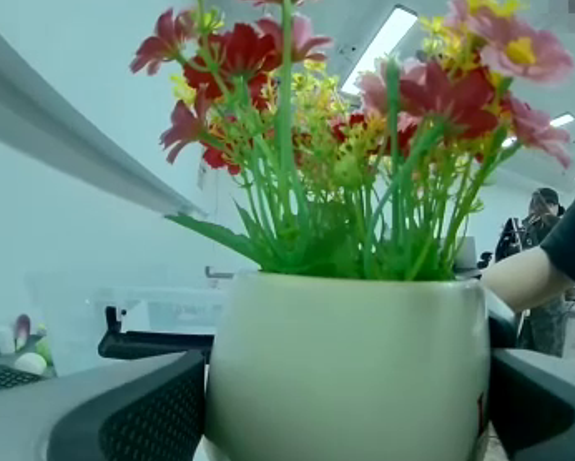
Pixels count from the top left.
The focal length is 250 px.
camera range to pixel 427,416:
5.8 cm
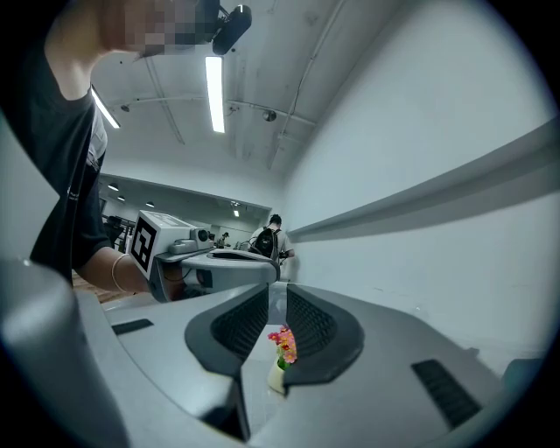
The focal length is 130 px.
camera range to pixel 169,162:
267.1 cm
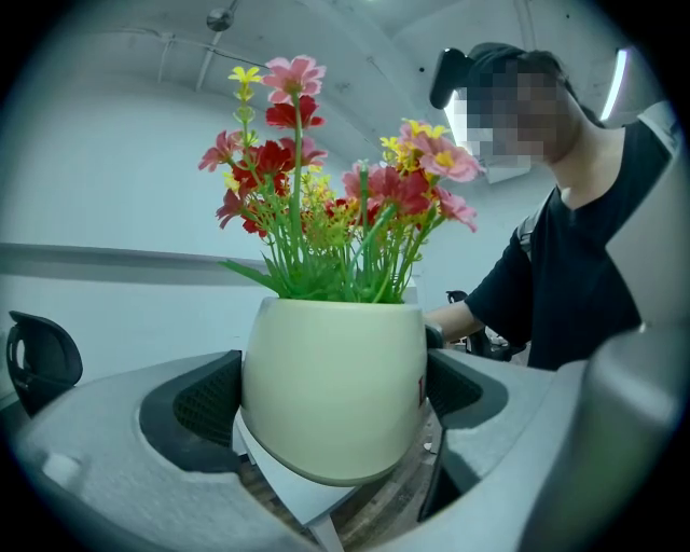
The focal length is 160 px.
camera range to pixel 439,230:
305.6 cm
